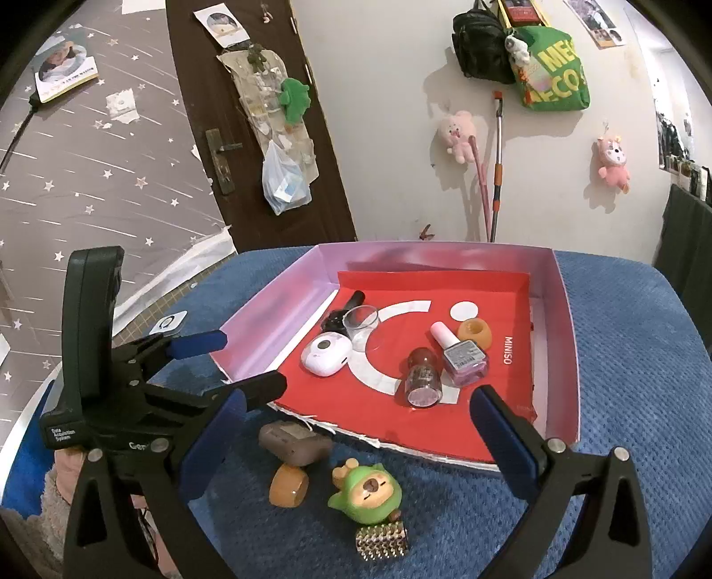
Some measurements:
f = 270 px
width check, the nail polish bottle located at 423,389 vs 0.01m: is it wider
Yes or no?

Yes

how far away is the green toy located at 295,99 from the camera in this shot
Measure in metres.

0.895m

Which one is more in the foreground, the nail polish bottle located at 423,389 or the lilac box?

The nail polish bottle

